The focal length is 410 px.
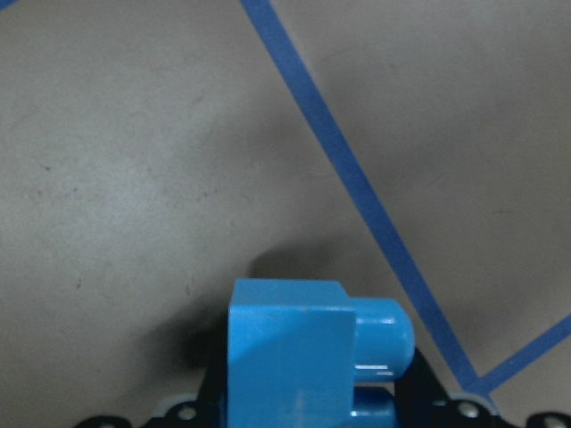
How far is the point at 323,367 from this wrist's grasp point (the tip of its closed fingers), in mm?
43

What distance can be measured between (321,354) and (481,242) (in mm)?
106

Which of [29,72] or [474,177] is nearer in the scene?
[29,72]

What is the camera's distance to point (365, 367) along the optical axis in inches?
5.04

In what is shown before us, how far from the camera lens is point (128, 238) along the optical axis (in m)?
0.160

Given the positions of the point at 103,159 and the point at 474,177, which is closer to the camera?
the point at 103,159

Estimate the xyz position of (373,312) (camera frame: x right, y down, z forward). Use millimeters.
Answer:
(27, 31, 131)

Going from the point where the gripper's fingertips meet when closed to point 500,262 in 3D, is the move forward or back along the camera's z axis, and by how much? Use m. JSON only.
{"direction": "forward", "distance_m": 0.029}

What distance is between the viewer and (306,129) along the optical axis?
0.166 metres

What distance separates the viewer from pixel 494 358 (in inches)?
7.71

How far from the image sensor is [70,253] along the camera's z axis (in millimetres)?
157

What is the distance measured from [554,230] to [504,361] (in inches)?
2.61

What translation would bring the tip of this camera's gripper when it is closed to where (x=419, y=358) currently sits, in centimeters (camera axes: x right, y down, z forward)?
(3.3, -0.9, -1.8)

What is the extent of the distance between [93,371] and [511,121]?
0.203 meters

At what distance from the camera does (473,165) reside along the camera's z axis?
0.180 m

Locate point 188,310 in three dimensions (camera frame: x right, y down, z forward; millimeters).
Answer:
(-40, 38, 167)

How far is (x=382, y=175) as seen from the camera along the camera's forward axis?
17.4cm

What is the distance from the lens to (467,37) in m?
0.171

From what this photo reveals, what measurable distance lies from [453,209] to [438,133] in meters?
0.034

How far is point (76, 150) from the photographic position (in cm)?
15.3

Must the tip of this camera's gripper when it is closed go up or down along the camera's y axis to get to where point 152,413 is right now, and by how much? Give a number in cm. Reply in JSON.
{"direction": "down", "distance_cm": 2.4}

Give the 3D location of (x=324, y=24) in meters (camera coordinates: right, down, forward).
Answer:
(0.014, -0.075, 0.161)

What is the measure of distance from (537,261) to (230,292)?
0.465 ft

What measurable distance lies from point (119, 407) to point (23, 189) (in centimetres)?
9.4
